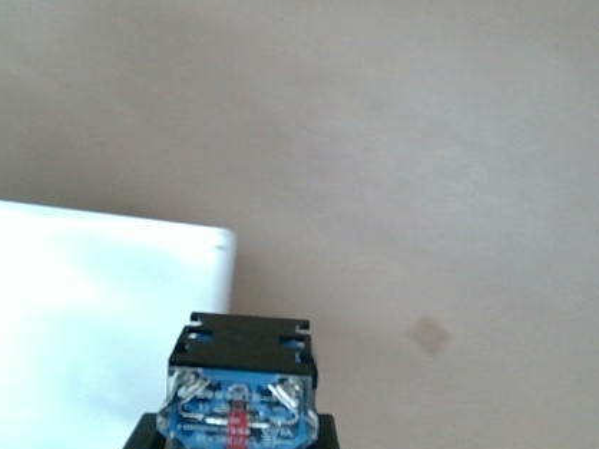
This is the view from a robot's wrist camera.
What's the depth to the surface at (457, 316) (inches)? 18.8 in
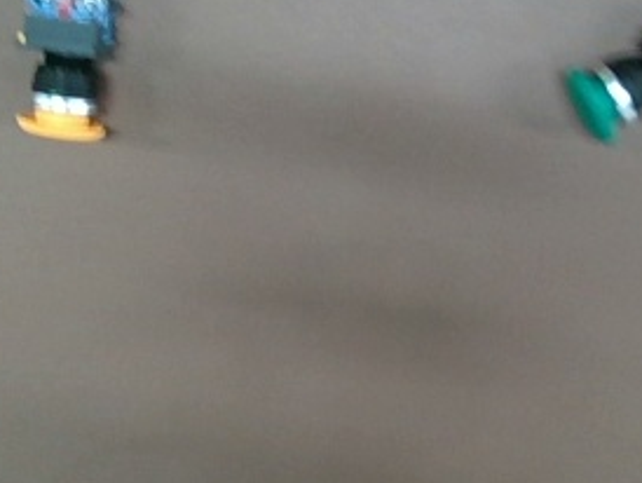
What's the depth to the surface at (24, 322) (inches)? 18.9 in
